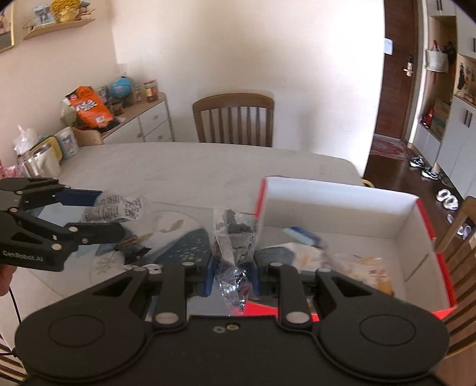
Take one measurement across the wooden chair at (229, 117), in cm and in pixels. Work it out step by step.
Real size: about 43.8 cm
Edge pixels: (193, 115), (273, 120)
Apparent size = sqrt((273 - 193)^2 + (120 - 115)^2) = 80 px
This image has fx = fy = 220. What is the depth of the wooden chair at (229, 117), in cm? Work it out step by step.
Depth = focal length * real size / apparent size = 220 * 43.8 / 80 = 120.5 cm
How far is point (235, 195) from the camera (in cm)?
48.8
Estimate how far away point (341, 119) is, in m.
1.081
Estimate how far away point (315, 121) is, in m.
1.139
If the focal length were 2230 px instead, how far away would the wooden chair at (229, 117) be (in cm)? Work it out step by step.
Depth = focal length * real size / apparent size = 2230 * 43.8 / 80 = 1220.9 cm
